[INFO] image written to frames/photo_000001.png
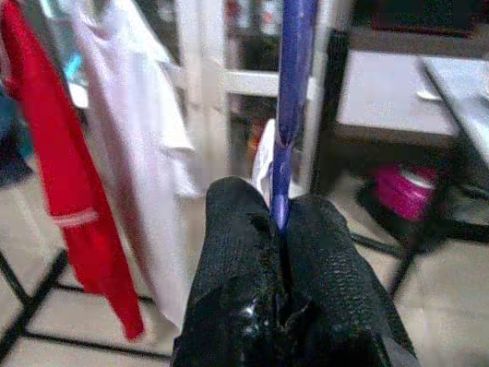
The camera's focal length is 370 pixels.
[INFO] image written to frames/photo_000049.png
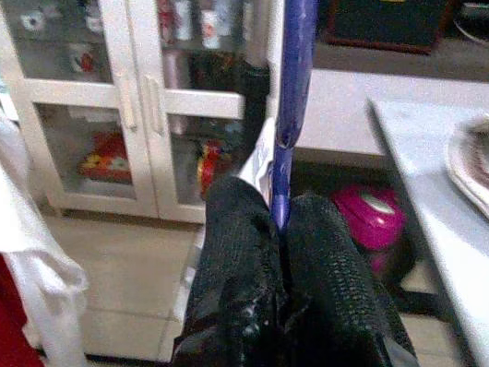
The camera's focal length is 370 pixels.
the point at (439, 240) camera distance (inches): 9.8
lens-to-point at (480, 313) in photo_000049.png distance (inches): 8.1
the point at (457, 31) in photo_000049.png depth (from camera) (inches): 38.0
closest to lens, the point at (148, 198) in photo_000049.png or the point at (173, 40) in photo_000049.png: point at (173, 40) in photo_000049.png
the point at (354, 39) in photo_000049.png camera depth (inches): 33.7
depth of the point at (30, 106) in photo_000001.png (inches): 17.7
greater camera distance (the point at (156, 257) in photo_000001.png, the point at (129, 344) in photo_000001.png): point at (129, 344) in photo_000001.png
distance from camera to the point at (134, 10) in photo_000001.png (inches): 16.8
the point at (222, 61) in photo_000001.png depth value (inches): 40.4
